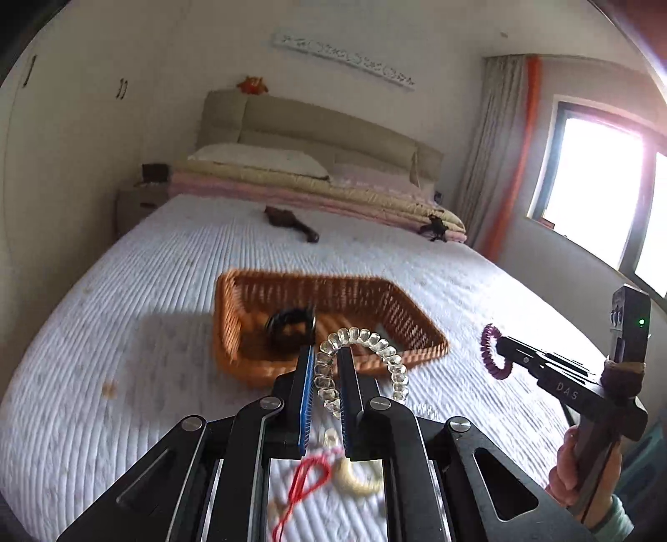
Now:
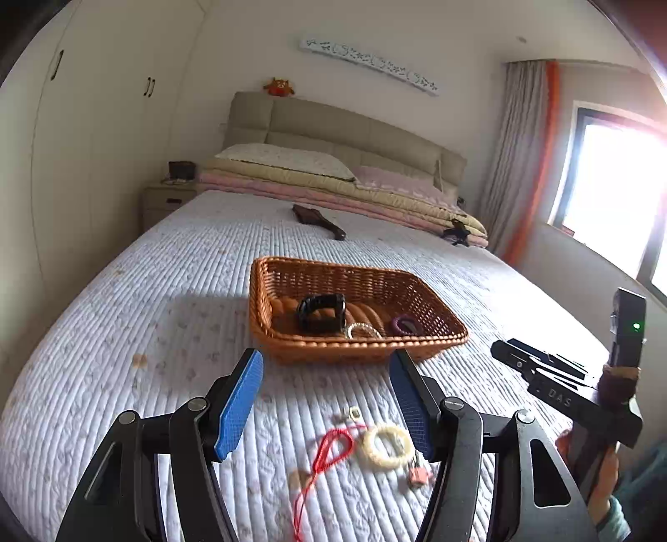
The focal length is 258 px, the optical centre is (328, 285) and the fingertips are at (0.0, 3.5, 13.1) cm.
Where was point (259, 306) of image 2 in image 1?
[223, 329]
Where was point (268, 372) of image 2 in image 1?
[237, 397]
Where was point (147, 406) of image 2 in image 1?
[121, 438]
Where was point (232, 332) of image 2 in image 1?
[199, 355]
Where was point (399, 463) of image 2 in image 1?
[379, 487]
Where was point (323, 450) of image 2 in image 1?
[299, 478]
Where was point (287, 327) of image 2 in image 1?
[256, 346]
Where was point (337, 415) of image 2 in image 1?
[312, 440]
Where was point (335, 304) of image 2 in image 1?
[305, 320]
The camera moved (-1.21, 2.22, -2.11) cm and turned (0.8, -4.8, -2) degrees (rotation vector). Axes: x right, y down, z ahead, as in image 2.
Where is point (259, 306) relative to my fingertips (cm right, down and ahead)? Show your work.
Match in image 1: (223, 329)
Lens distortion: too large to triangulate
Estimated depth ≈ 26.5 cm
Right of the camera ≈ -7.2 cm
Down from the camera ≈ 2.3 cm
From the fingertips = (right, down, depth) - fingertips = (-7.2, 2.3, 26.5) - (0.0, 3.5, 13.1) = (-7.2, -1.2, 13.4) cm
Between the fingers? no
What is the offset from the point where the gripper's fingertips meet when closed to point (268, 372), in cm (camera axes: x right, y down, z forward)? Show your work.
Match in image 1: (237, 397)
Lens distortion: too large to triangulate
Estimated depth ≈ 27.0 cm
Right of the camera ≈ -6.6 cm
Down from the camera ≈ 9.6 cm
From the fingertips = (right, down, depth) - fingertips = (-6.6, 9.6, 27.0) - (0.0, 3.5, 13.1) = (-6.6, 6.1, 13.9) cm
Between the fingers? no
